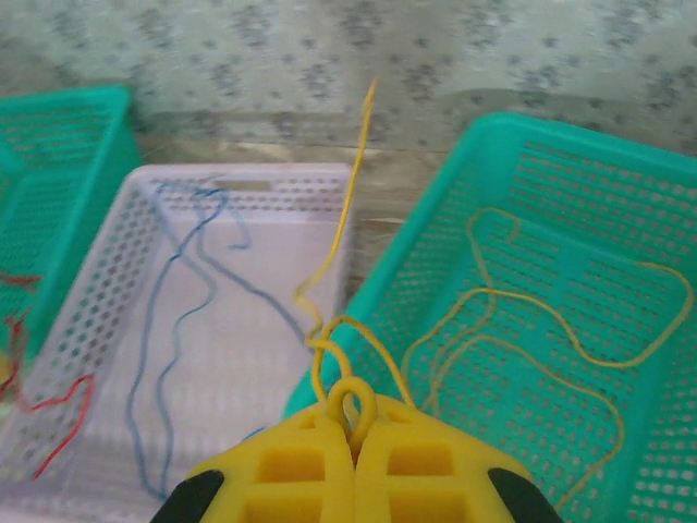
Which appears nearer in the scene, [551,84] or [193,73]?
[551,84]

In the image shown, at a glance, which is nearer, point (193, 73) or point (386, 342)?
point (386, 342)

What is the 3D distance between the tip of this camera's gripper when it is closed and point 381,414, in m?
0.013

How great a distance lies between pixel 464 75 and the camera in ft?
1.408

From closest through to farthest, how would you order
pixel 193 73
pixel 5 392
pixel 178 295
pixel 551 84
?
pixel 5 392 → pixel 551 84 → pixel 178 295 → pixel 193 73

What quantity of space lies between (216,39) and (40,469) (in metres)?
0.447

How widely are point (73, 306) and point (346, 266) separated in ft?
0.858

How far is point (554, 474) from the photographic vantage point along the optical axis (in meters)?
0.332

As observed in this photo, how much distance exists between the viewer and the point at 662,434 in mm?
313

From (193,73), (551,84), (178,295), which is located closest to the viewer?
(551,84)

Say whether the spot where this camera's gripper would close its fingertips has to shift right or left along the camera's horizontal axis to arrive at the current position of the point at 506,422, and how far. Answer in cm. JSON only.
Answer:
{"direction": "right", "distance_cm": 13.1}

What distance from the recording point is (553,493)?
328 mm

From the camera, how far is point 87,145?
21.88 inches

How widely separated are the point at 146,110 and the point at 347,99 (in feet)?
0.953

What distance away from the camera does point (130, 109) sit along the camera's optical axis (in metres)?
0.581

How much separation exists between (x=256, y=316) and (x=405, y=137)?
27.6cm

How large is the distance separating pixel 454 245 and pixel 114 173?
0.385 meters

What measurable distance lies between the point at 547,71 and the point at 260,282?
35.7 centimetres

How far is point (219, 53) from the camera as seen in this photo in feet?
1.546

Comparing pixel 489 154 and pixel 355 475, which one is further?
pixel 489 154

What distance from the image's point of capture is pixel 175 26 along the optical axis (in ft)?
1.487

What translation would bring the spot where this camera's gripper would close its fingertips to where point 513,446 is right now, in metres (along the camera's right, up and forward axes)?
(0.133, -0.115, 0.253)

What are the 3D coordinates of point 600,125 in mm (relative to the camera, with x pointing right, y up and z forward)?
(263, 143, 443)

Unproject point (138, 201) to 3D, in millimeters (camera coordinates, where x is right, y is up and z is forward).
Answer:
(-236, 68, 473)

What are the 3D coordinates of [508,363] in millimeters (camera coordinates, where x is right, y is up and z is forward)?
(141, -91, 379)

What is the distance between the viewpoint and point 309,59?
452mm

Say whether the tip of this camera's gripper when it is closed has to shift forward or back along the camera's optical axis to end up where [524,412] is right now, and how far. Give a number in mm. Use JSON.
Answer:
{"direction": "forward", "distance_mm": 263}
